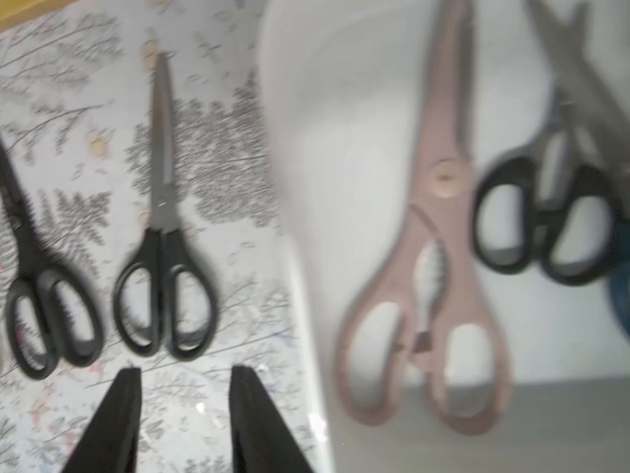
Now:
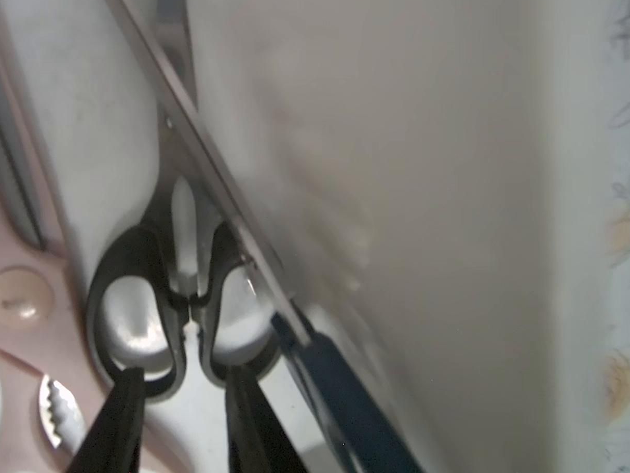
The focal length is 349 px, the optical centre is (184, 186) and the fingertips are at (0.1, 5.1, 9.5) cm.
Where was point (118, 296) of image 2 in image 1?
[497, 197]
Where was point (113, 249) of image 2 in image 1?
[504, 167]
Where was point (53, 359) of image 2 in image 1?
[447, 224]
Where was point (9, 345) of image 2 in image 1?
[425, 206]
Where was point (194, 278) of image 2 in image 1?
[549, 200]
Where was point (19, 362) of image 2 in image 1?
[426, 219]
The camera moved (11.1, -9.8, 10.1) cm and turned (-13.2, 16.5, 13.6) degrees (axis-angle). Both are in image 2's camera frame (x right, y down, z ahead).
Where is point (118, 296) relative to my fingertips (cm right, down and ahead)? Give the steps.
Same point in image 1: (497, 197)
Lens distortion: small
With the camera's turn undone = (497, 197) rotated by (13.2, -16.5, -13.6) degrees = (344, 68)
Disparity in y = 68 - 296 = -228 px
Pixels from centre = 68 - 186 = -118 px
Depth = (focal length * move down - pixels from centre * move ahead) / disparity = (349 * (-9.8) - (-118) * 10.1) / (-228) = (-3420.2 - (-1191.8)) / (-228) = -2228.4 / (-228) = 9.8 cm
Right of the camera: about -1.9 cm
Down from the camera: about 2.9 cm
Offset = (right, down, depth) - fingertips = (-1.9, 2.9, 9.8) - (0.1, 5.1, 9.5) = (-2.0, -2.2, 0.3) cm
Would the fingertips close on that exact spot? no
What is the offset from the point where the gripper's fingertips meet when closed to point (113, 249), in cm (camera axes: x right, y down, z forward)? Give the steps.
Same point in image 1: (504, 167)
Lens distortion: small
With the camera's turn undone = (504, 167) rotated by (13.2, -16.5, -13.6) degrees = (347, 40)
Disparity in x = 347 - 113 = 234 px
Pixels from centre = 347 - 184 = 163 px
Depth = (focal length * move right - pixels from centre * move ahead) / disparity = (349 * 11.1 - 163 * 10.1) / 234 = (3873.9 - 1646.3) / 234 = 2227.6 / 234 = 9.5 cm
Right of the camera = (x - centre x) * depth / focal length = (113 - 184) * 9.5 / 349 = -1.9 cm
Down from the camera = (y - centre y) * depth / focal length = (249 - 186) * 9.5 / 349 = 1.7 cm
Offset = (right, down, depth) - fingertips = (-1.9, 1.7, 9.5) - (0.1, 5.1, 9.5) = (-2.0, -3.4, 0.0) cm
Would the fingertips close on that exact spot? no
